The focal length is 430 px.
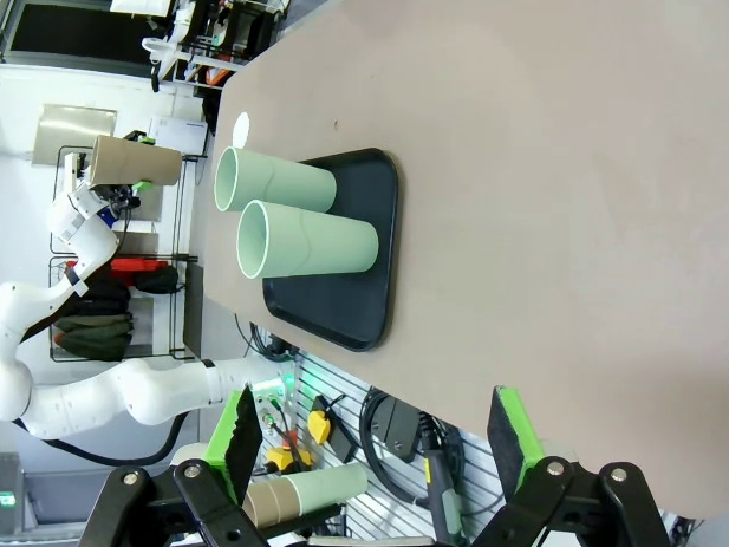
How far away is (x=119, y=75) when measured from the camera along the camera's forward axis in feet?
11.477

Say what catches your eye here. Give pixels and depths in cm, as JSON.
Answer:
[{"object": "tray", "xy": [351, 306], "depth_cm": 58.1}]

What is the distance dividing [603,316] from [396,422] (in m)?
0.467

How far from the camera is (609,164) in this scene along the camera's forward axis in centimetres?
30.9

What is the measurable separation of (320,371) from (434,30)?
70.1 centimetres

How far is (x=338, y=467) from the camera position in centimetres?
77.5

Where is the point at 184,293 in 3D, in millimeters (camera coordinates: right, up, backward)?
(-1919, -209, -4292)

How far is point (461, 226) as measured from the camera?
43.6 centimetres

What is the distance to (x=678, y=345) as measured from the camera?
26.1 cm

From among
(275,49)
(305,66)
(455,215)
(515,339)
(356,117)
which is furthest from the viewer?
(275,49)

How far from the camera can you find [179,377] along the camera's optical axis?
34.16 inches

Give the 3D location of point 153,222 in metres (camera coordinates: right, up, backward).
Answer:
(-2.100, 0.512, -3.875)

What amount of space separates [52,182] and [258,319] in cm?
378.5

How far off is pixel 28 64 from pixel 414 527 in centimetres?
480.3

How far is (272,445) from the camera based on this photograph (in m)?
1.001

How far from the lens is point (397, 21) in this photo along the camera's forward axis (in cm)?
51.5

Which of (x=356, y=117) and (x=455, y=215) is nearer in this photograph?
(x=455, y=215)

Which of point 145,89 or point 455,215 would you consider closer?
point 455,215
